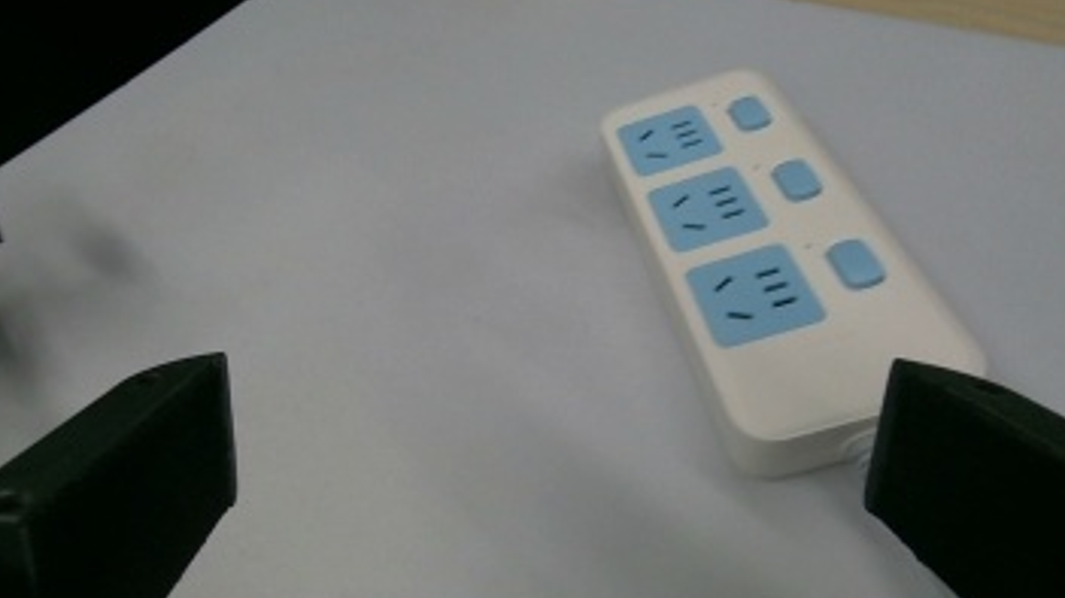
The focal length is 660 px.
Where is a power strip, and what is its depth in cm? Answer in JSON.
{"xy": [805, 302], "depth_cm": 20.4}
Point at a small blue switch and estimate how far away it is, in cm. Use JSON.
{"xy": [851, 256], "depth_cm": 20.8}
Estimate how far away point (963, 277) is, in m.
0.225
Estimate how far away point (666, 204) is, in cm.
24.3
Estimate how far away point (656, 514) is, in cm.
20.7
